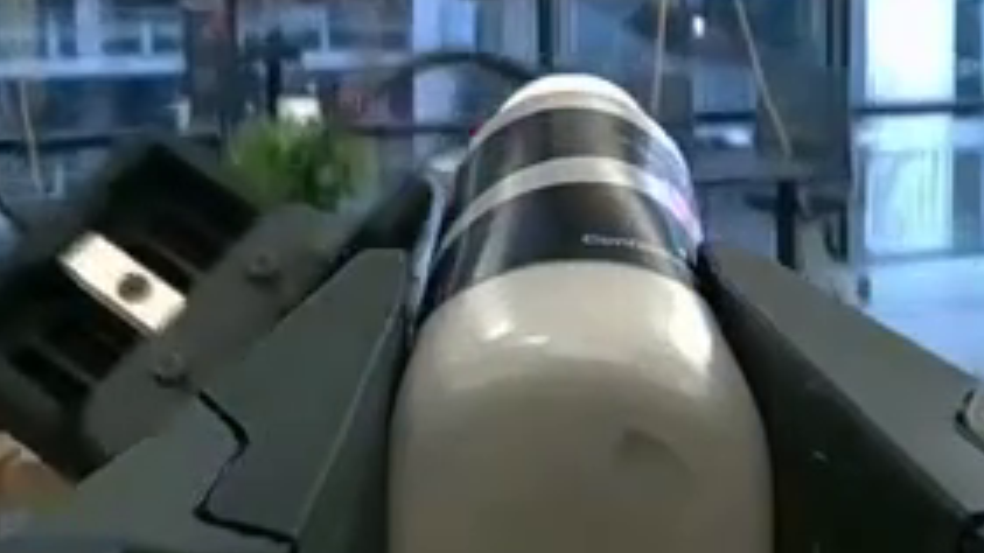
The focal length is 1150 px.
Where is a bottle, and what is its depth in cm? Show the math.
Pixel: (583, 467)
Edge pixels: (397, 399), (751, 399)
Apparent size = 751 - 397 = 354 px
Real size: about 2.3 cm
Distance from the camera = focal length * real size / apparent size = 1150 * 2.3 / 354 = 7.5 cm
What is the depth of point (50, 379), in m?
0.208
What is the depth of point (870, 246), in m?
4.857
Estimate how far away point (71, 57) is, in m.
4.500
